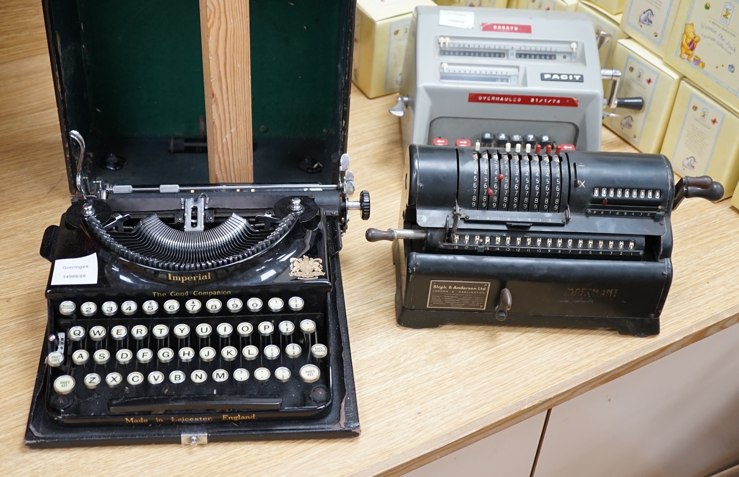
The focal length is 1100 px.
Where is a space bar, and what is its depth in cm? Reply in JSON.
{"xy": [190, 403], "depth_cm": 97.6}
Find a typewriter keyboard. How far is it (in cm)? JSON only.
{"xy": [187, 356], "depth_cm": 99.8}
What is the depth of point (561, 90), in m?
1.21
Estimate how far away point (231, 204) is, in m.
1.07
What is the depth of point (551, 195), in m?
1.05
